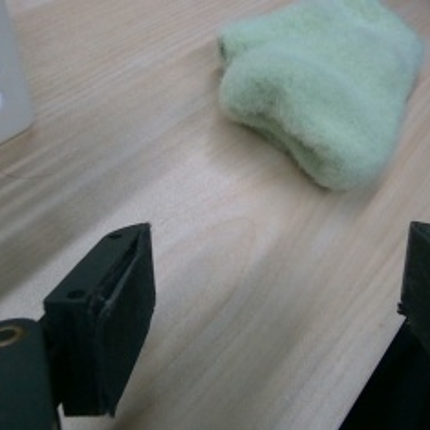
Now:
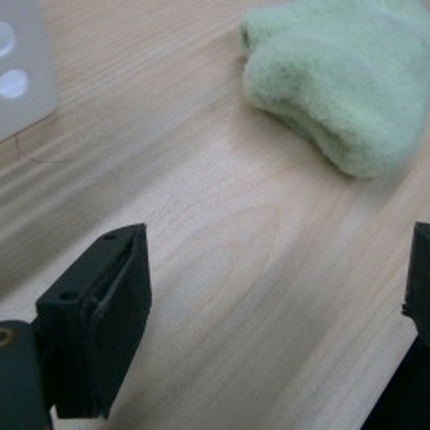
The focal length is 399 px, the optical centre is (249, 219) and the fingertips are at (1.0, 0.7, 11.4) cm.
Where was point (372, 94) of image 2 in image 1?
[345, 109]
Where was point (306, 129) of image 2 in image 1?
[282, 141]
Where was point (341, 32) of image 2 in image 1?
[316, 45]
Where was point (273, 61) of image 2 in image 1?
[248, 76]
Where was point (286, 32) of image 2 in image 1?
[262, 45]
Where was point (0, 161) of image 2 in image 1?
out of view
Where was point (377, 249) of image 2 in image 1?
[352, 260]
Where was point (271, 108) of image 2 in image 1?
[248, 122]
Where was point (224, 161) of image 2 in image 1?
[200, 175]
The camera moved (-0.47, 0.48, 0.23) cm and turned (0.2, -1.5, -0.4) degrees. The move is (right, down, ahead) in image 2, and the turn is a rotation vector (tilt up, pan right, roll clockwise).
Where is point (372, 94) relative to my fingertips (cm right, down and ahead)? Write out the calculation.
In image 1: (345, 109)
Lens distortion: small
Corrected for the turn = (345, 109) rotated by (-0.2, 1.5, 0.4) degrees = (357, 110)
Shift in y = 110 − 94 = 16 px
Pixels from centre = 110 − 219 = -109 px
Depth = (focal length × move down − pixels from centre × move ahead) / shift = (399 × 0.48 − (-109) × 0.23) / 16 = (191.52 − (-25.07)) / 16 = 216.59 / 16 = 13.5 cm
Right of the camera = (x − centre x) × depth / focal length = (372 − 249) × 13.5 / 399 = 4.2 cm
Down from the camera = (y − centre y) × depth / focal length = (94 − 219) × 13.5 / 399 = -4.2 cm
Offset = (right, down, depth) − fingertips = (4.2, -4.2, 13.5) − (1.0, 0.7, 11.4) = (3.2, -4.9, 2.1) cm
Would the fingertips close on that exact spot? no
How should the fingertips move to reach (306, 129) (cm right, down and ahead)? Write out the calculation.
In image 1: (282, 141)
Lens distortion: small
Corrected for the turn = (282, 141) rotated by (-0.2, 1.5, 0.4) degrees = (293, 143)
Shift in y = 143 − 129 = 14 px
Pixels from centre = 143 − 219 = -76 px
Depth = (focal length × move down − pixels from centre × move ahead) / shift = (399 × 0.48 − (-76) × 0.23) / 14 = (191.52 − (-17.48)) / 14 = 209 / 14 = 14.9 cm
Right of the camera = (x − centre x) × depth / focal length = (306 − 249) × 14.9 / 399 = 2.1 cm
Down from the camera = (y − centre y) × depth / focal length = (129 − 219) × 14.9 / 399 = -3.4 cm
Offset = (right, down, depth) − fingertips = (2.1, -3.4, 14.9) − (1.0, 0.7, 11.4) = (1.1, -4.1, 3.5) cm
Would the fingertips close on that exact spot? no
